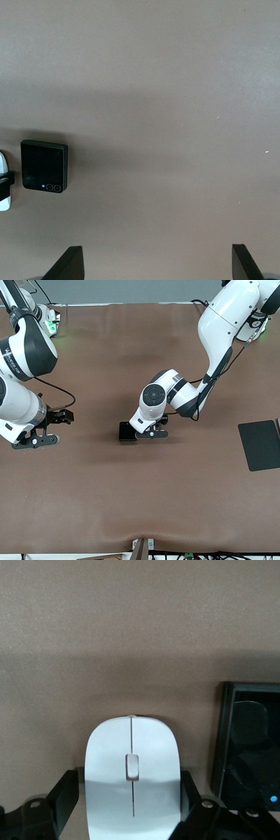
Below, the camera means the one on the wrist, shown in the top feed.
For the gripper to line up with the phone at <44, 165>, what vertical move in the tool frame is needed, in cm? No need to be exact.
up by 2 cm
Left or right: which way must the jaws travel to line up with the phone at <44, 165>?
A: left
B: right
A
the depth at the phone at <44, 165>?
A: 26 cm
B: 41 cm
B
